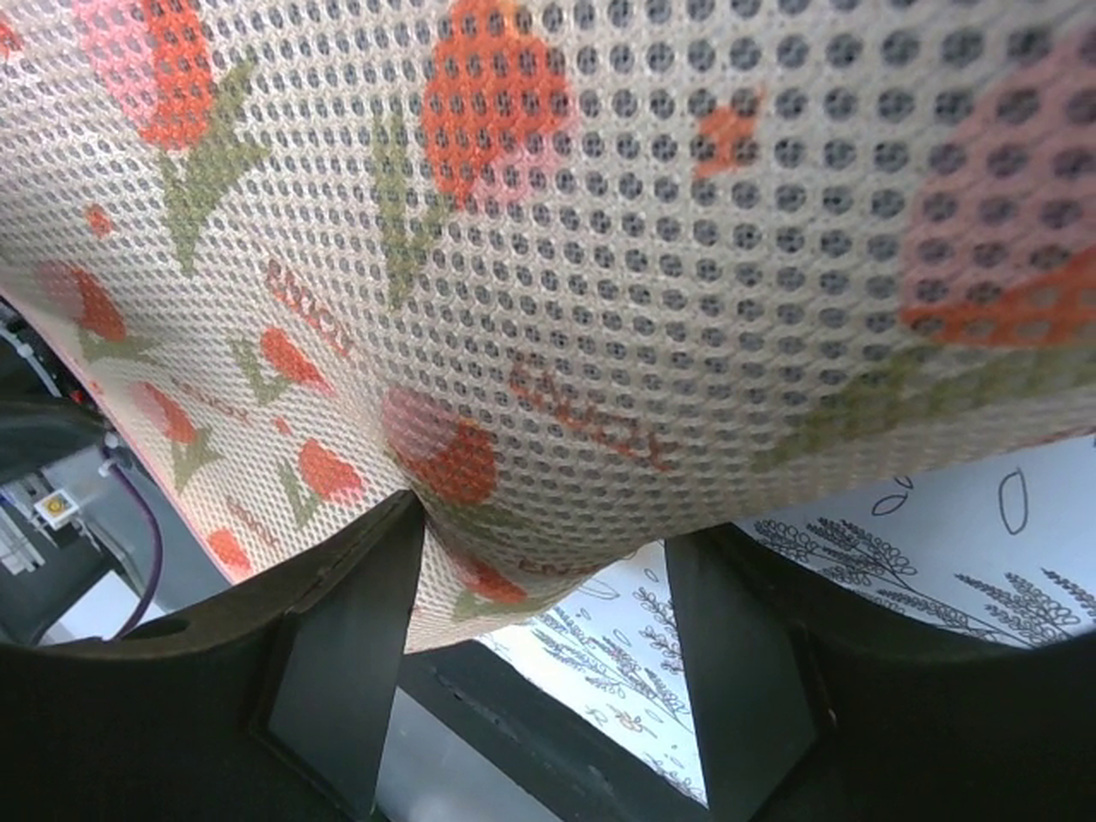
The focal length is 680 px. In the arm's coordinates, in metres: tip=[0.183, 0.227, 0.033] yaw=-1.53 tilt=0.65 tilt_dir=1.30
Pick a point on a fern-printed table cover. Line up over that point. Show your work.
Fern-printed table cover: at (980, 548)
Where the gripper would land: (542, 505)
Offset right in the image ~ 0.079 m
Offset up in the image ~ 0.019 m, ignoring height (the point only appears below the landing spot because of the viewpoint)
Image right, in the arm's axes = (cos(yaw), sin(yaw)) = (cos(-1.53), sin(-1.53)) = (0.041, -0.999)
Image up, in the arm's axes = (-sin(yaw), cos(yaw)) = (0.999, 0.041)
Move = offset right * image right + offset up * image up = 0.079 * (0.041, -0.999) + 0.019 * (0.999, 0.041) = (0.022, -0.078) m
Target = tip + move = (0.183, 0.227) + (0.022, -0.078) = (0.205, 0.149) m
Distance to move = sqrt(0.022**2 + (-0.078)**2) = 0.081 m
Already lined up (within 0.02 m)? 0.081 >= 0.02, so no
